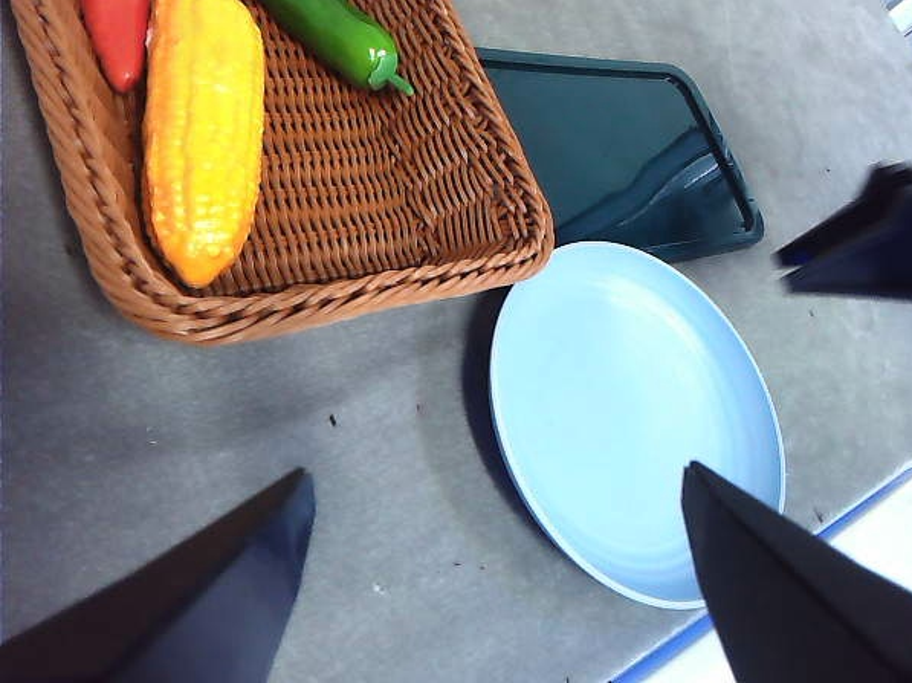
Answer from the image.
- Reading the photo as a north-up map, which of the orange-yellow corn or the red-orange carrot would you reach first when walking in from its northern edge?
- The red-orange carrot
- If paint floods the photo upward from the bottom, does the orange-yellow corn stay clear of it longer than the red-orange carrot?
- No
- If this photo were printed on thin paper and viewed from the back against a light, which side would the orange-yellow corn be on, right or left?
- Right
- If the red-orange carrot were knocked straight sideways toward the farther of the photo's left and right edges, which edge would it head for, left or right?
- Right
